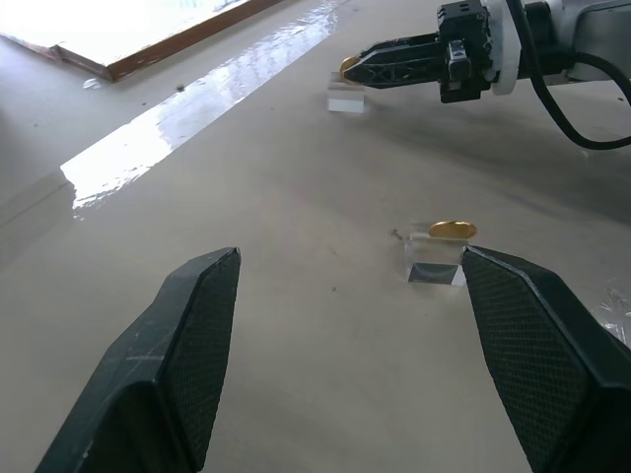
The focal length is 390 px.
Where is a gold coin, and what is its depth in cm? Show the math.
Position in the image: (463, 231)
Edge pixels: (430, 228), (476, 230)
Size in the image = sqrt((476 - 430)^2 + (230 - 228)^2) = 46 px
True size ≈ 2.2 cm
Depth = focal length * true size / size in the image = 390 * 2.2 / 46 = 18.7 cm
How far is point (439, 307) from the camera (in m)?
0.182
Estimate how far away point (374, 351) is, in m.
0.166
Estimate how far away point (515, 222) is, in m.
0.222
